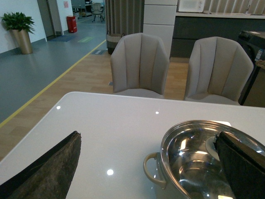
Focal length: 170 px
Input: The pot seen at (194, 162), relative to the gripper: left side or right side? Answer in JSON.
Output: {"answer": "right"}
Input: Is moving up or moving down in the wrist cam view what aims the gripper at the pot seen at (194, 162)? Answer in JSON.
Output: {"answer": "down"}
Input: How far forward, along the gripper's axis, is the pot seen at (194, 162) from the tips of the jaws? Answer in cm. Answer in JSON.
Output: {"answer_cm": 22.4}
